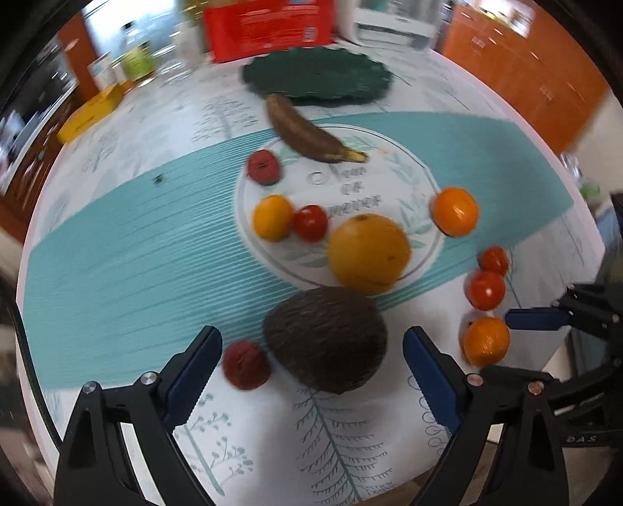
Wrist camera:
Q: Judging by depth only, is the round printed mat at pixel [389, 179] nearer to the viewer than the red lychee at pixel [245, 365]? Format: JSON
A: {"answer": false}
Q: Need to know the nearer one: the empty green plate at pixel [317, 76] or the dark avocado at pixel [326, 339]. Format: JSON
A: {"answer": "dark avocado"}
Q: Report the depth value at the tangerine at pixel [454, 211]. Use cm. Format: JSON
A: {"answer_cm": 17.0}
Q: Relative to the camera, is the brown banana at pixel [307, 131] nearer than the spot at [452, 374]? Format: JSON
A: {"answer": false}
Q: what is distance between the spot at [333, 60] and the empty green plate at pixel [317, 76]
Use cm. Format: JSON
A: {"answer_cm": 9.2}
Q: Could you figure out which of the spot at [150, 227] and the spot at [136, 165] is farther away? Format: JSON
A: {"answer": "spot at [136, 165]"}
